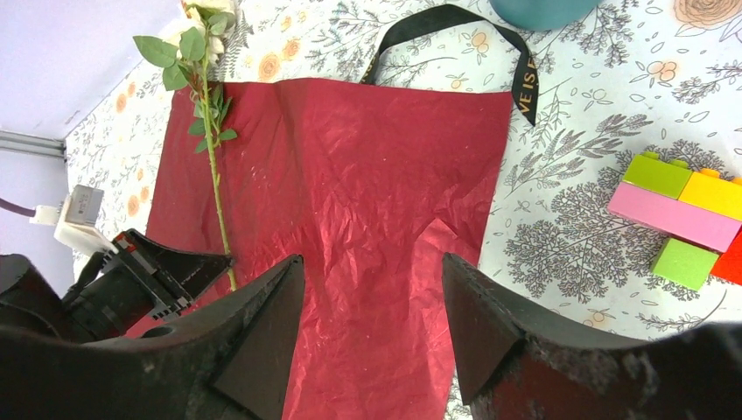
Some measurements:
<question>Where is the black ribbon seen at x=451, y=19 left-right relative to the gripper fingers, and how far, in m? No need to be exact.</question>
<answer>right by 0.07m</answer>
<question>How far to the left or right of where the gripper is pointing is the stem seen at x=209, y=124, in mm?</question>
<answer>left by 221mm</answer>
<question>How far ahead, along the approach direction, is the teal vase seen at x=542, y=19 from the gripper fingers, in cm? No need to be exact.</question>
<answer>22cm</answer>
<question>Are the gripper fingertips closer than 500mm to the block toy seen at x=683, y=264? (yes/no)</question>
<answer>yes</answer>
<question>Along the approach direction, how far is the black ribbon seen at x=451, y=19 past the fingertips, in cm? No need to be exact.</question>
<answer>28cm</answer>
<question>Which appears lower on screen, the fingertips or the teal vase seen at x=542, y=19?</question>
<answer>the fingertips</answer>
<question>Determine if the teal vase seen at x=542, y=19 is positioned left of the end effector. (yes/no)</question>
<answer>no</answer>
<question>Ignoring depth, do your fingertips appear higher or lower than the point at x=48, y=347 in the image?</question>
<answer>higher</answer>
